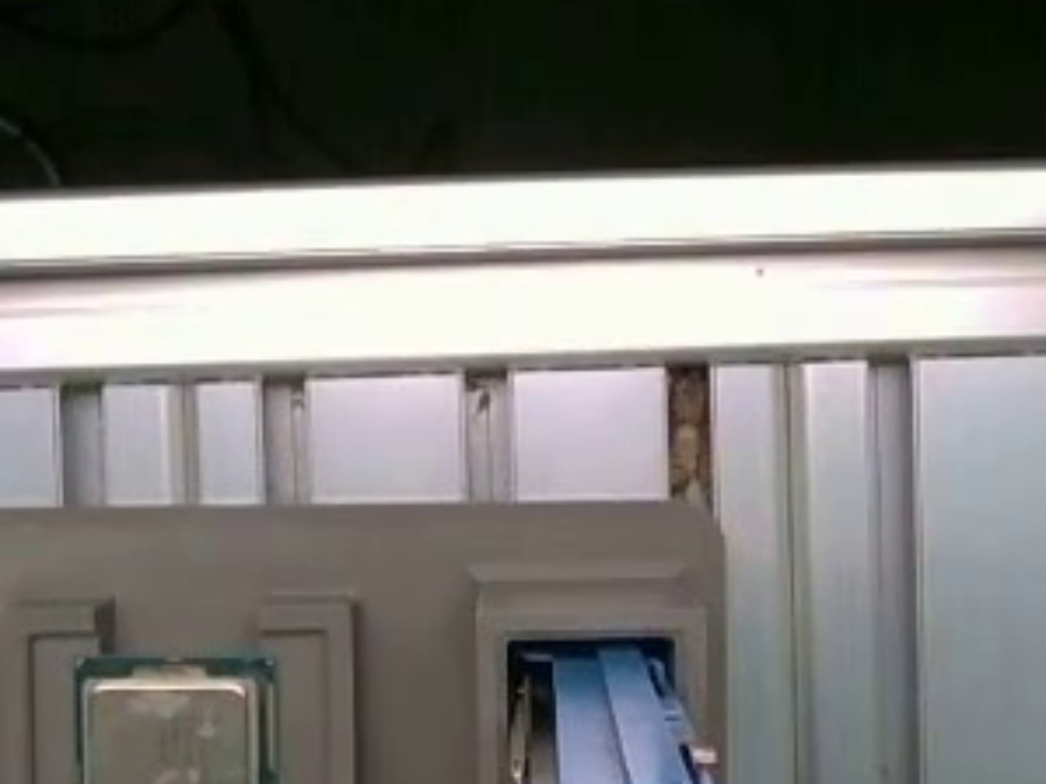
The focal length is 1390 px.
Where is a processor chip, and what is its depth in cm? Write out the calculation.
Location: (176, 764)
Edges: (82, 757), (267, 757)
Apparent span = 267 − 82 = 185 px
Actual span ≈ 3.4 cm
Distance from the camera = focal length × actual span ÷ apparent span = 1390 × 3.4 ÷ 185 = 25.5 cm
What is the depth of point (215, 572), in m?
0.261
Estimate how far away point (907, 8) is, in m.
1.080
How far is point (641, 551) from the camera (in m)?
0.264
